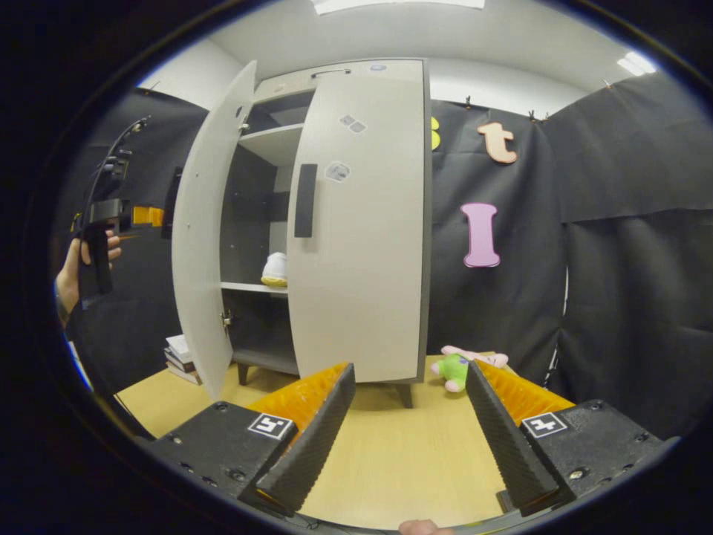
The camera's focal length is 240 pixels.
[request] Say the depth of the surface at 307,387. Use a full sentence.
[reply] The surface at 307,387 lies at roughly 0.113 m from the camera.
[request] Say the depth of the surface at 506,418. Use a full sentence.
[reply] The surface at 506,418 lies at roughly 0.064 m from the camera.
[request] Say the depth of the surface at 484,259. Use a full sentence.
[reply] The surface at 484,259 lies at roughly 0.862 m from the camera.
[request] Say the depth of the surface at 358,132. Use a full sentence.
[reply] The surface at 358,132 lies at roughly 0.417 m from the camera.
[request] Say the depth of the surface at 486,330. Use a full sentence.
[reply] The surface at 486,330 lies at roughly 0.908 m from the camera.
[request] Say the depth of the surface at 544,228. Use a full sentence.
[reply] The surface at 544,228 lies at roughly 0.823 m from the camera.
